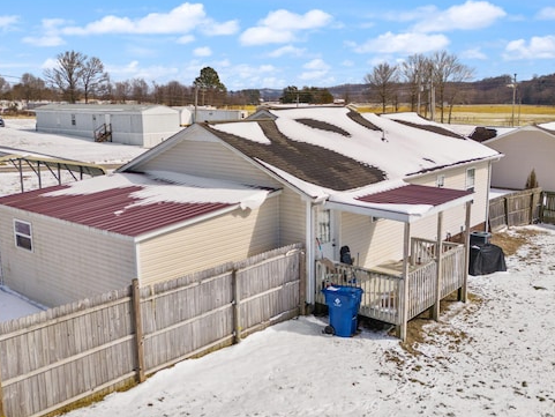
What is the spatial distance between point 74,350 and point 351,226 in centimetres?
745

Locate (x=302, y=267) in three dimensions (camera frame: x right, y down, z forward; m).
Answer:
(0.57, 1.33, 12.48)

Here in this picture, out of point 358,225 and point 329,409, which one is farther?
point 358,225

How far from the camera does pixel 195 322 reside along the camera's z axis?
1037 centimetres

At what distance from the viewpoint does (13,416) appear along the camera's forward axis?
26.6ft

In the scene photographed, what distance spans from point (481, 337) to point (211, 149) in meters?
8.01

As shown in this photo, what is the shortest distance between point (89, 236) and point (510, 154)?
26390mm

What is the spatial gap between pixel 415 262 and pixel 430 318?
2376 mm

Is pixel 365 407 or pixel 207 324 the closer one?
pixel 365 407

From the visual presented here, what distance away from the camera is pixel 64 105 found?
63.2 m

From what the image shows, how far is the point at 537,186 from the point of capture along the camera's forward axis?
29379mm

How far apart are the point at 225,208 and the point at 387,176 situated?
5.13 metres

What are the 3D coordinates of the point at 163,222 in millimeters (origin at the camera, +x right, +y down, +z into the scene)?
(-2360, 284, 11466)

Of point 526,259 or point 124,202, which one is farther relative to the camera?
point 526,259

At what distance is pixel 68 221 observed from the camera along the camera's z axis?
12.2 m

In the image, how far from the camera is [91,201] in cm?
1362

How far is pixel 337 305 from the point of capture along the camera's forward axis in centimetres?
1151

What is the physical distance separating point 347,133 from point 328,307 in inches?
323

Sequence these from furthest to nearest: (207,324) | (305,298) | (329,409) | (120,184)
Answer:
(120,184), (305,298), (207,324), (329,409)

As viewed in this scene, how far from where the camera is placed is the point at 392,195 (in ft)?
44.1

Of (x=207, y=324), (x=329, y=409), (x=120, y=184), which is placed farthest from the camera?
(x=120, y=184)

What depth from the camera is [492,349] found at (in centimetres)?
1120

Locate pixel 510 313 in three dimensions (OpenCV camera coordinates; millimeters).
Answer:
(5589, 2517, 13198)
